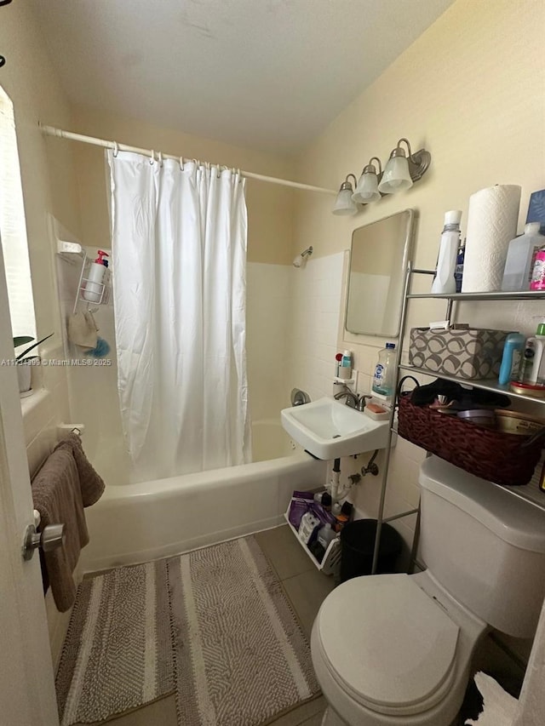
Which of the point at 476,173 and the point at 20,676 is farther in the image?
the point at 476,173

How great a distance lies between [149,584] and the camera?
1400 millimetres

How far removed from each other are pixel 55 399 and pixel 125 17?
1.60 m

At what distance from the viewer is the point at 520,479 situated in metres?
0.77

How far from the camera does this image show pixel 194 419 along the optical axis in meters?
1.70

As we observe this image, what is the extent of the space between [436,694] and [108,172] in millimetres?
2276

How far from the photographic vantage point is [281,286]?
2.45 meters

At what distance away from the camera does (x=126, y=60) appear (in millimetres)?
1400

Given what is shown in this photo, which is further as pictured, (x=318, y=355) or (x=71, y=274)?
(x=318, y=355)

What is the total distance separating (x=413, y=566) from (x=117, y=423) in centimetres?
198

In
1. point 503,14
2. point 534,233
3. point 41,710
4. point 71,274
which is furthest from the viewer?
point 71,274

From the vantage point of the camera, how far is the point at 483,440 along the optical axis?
31.2 inches

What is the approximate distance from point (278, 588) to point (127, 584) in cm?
72

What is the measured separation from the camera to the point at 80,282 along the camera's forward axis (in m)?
1.64

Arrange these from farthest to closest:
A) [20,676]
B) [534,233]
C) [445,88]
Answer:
1. [445,88]
2. [534,233]
3. [20,676]

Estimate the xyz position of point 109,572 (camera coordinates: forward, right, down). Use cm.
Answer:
(145, -81, 104)

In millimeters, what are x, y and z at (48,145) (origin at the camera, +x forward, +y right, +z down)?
(1347, -1030, -1004)

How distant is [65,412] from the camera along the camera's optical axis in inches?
57.1

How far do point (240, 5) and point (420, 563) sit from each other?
2.40 m

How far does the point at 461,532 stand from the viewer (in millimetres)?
913

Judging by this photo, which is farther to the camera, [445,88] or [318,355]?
[318,355]

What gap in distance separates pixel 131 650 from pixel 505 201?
2.01 metres

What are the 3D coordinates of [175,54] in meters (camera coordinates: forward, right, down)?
(1.35, -0.45, -1.43)
